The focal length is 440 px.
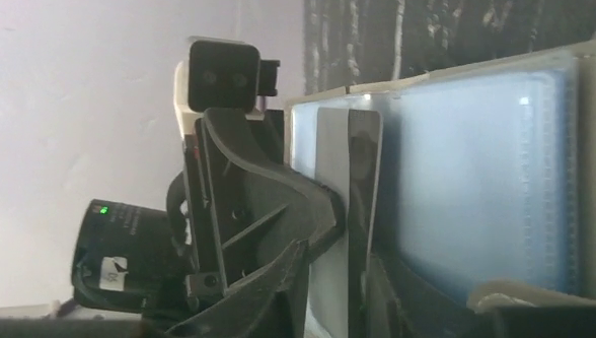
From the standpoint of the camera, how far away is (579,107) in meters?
0.07

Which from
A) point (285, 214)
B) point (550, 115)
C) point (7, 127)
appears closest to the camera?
point (550, 115)

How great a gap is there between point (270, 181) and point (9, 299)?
67.2cm

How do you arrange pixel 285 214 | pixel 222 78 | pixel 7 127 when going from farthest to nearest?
pixel 7 127 > pixel 222 78 > pixel 285 214

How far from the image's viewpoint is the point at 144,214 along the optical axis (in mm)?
288

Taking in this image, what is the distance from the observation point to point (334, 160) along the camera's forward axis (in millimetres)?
152

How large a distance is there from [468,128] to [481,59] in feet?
0.17

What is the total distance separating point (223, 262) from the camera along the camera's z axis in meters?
0.20

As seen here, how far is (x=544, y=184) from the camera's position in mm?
78

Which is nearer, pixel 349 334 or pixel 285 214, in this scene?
pixel 349 334

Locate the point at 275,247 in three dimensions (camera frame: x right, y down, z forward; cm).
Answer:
(-0.9, 3.4, 19.1)

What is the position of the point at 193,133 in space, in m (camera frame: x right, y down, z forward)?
(-0.057, -0.019, 0.250)

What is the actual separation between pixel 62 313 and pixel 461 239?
1.037 ft

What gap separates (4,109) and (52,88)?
65 millimetres

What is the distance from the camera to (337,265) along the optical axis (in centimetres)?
15.2

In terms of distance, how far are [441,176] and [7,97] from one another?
24.79 inches

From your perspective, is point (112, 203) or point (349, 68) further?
point (349, 68)

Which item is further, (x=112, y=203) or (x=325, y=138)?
(x=112, y=203)

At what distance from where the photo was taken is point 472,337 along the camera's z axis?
0.126 feet

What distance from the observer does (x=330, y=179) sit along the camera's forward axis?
15.6cm

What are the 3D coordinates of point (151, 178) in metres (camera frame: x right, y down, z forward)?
(-0.204, 0.014, 0.641)

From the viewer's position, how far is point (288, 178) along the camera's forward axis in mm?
177

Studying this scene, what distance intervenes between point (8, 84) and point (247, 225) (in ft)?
1.69
